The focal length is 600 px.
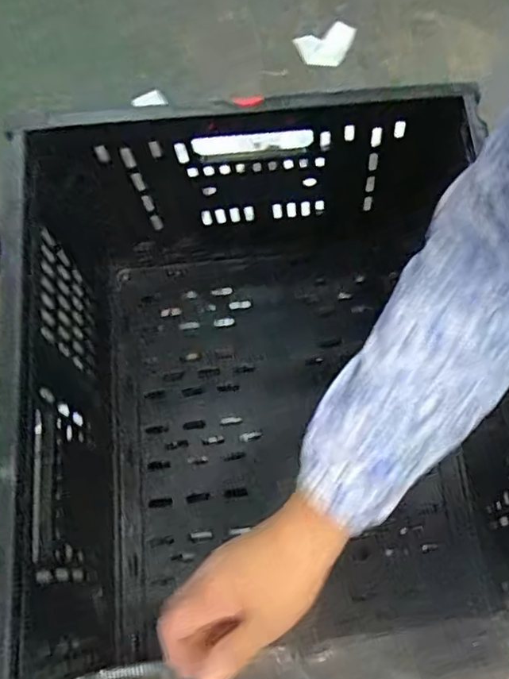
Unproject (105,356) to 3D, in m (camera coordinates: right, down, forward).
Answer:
(-0.163, 0.022, 0.710)

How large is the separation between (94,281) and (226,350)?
171 millimetres

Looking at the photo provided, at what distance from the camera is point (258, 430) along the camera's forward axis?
0.66 meters

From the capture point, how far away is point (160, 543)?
61.6 centimetres

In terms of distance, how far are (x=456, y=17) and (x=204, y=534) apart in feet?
4.71

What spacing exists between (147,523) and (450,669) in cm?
33.4

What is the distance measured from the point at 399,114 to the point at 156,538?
1.552 feet

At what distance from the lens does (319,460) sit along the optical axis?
0.36 meters

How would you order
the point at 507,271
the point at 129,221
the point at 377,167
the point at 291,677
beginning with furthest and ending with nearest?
1. the point at 129,221
2. the point at 377,167
3. the point at 291,677
4. the point at 507,271

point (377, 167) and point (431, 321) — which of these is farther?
point (377, 167)

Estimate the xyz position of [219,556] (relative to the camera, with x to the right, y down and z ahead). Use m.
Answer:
(-0.021, 0.137, 0.374)

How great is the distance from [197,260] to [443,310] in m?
0.44

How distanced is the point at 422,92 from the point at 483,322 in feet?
0.95

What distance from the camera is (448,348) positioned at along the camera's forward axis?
1.135 feet

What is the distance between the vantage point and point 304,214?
678 millimetres

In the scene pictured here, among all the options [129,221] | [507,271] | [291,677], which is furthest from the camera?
[129,221]

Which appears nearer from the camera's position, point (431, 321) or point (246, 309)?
point (431, 321)

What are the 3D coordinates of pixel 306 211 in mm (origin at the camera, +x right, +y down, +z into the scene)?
(61, -136, 672)

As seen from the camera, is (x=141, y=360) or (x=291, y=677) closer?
(x=291, y=677)

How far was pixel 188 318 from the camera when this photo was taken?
0.73m

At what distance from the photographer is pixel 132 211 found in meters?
0.69

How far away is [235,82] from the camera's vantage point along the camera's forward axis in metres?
1.60

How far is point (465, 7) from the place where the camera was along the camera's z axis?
1.52 m
